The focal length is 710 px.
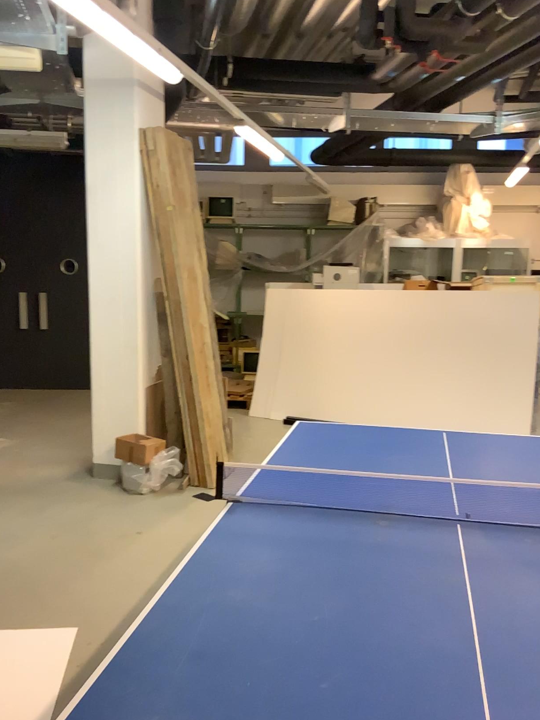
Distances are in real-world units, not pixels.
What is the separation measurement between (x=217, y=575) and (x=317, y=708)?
0.61m

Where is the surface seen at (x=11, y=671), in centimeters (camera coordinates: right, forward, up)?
(-98, 265, -118)

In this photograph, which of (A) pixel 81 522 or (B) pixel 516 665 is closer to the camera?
(B) pixel 516 665

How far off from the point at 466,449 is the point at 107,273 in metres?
2.86

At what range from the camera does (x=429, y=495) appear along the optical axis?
90.2 inches

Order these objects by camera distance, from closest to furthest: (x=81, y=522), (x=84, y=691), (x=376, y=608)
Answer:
(x=84, y=691), (x=376, y=608), (x=81, y=522)

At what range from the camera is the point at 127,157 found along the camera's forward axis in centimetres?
484

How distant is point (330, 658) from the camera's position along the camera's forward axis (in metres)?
1.44

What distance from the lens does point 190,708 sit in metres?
1.27

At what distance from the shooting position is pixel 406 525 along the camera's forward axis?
7.24 feet

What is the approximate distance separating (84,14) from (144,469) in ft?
9.36

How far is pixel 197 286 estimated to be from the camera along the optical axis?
15.9 ft

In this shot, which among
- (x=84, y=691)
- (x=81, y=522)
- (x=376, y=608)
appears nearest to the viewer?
(x=84, y=691)

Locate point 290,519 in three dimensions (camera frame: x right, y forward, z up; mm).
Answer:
(65, 2242, -506)

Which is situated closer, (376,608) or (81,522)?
(376,608)

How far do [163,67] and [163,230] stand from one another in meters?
1.12

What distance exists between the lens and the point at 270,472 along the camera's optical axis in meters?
2.62

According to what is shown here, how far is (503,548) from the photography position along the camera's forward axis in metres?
2.01

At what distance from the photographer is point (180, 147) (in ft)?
16.3

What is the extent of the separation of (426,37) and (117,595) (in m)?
3.60

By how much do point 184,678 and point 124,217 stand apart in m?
3.92

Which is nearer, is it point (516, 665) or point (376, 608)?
point (516, 665)

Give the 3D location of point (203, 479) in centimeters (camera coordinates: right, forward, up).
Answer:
(-46, 490, -83)
